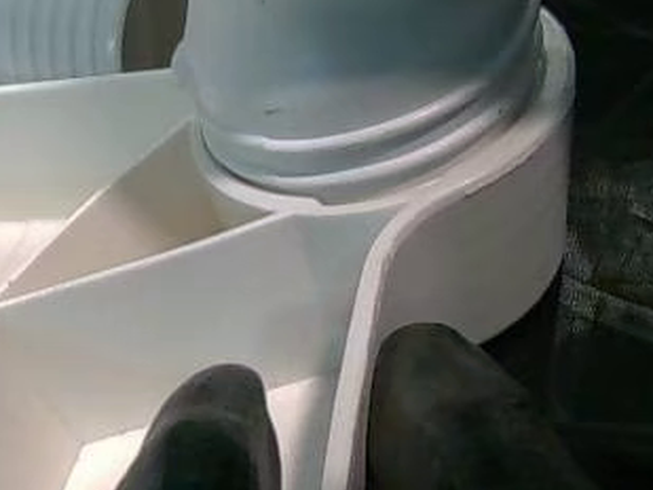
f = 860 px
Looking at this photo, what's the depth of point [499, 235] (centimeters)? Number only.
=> 11.6
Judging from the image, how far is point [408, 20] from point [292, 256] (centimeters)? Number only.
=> 3.3
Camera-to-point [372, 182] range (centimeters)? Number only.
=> 11.0
